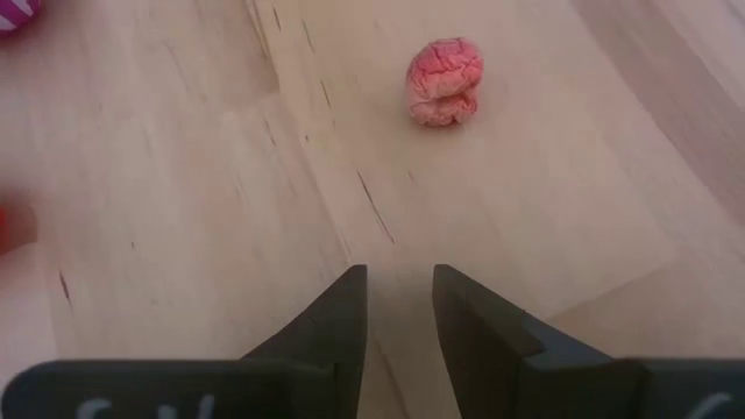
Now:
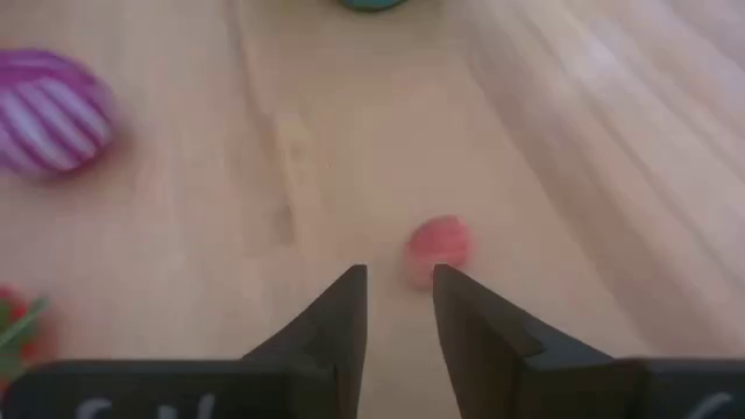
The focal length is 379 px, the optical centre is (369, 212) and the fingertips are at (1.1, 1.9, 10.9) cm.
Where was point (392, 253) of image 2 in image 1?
[392, 82]
